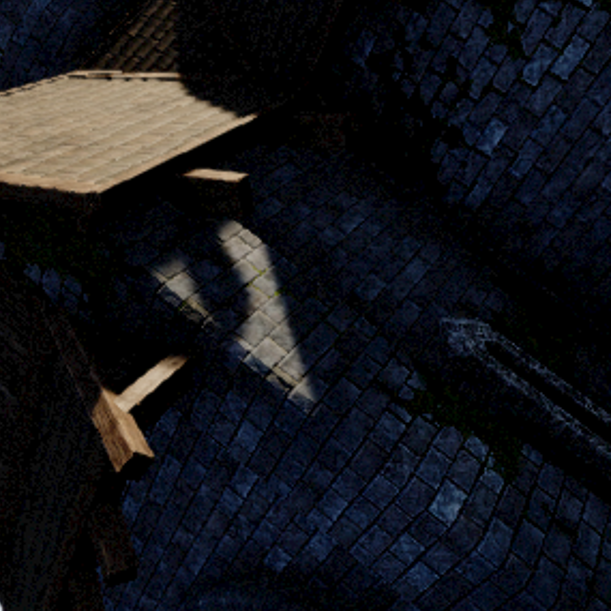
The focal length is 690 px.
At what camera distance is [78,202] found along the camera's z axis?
15.4 ft

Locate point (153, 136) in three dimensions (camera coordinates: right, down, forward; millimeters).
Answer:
(-1231, -1420, 5712)

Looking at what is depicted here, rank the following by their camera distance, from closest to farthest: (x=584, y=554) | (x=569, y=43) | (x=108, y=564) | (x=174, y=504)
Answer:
(x=584, y=554)
(x=108, y=564)
(x=569, y=43)
(x=174, y=504)

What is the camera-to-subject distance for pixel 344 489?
473cm

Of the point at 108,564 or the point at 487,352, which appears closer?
the point at 108,564

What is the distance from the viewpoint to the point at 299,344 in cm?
481

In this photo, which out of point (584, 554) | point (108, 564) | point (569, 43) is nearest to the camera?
point (584, 554)

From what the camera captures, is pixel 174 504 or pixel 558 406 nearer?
pixel 558 406

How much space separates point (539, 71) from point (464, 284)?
6.56ft

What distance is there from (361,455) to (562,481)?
153 cm

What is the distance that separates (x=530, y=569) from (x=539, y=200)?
10.7 ft

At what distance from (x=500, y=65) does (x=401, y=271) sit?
6.59 feet

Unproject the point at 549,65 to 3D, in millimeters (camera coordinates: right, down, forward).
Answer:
(2077, -2042, 5429)

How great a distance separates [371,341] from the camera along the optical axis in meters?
5.05

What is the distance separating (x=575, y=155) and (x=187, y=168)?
330cm

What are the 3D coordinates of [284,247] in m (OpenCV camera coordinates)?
(-0.15, -0.50, 5.69)

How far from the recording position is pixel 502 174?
6179 mm

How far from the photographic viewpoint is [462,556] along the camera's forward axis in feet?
14.5

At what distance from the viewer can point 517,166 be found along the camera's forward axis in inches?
238

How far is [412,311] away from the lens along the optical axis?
5.73m

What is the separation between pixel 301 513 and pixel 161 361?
1.57m

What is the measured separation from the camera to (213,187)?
497cm
